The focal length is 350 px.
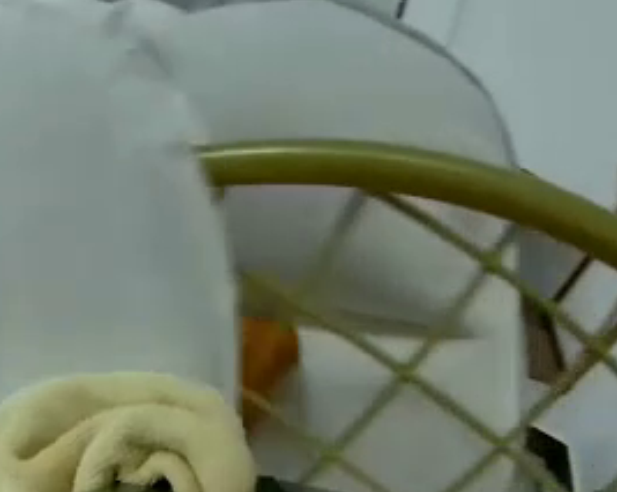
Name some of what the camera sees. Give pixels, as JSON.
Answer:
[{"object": "cloth", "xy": [109, 456]}]

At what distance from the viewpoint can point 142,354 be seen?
105 mm

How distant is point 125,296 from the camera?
0.11 metres

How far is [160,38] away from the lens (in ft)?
0.62

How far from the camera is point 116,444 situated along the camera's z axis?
0.08m

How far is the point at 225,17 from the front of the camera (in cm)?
18.9

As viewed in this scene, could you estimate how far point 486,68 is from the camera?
2.152 feet

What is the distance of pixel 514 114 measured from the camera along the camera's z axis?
0.67 metres

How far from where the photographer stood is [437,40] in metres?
0.67
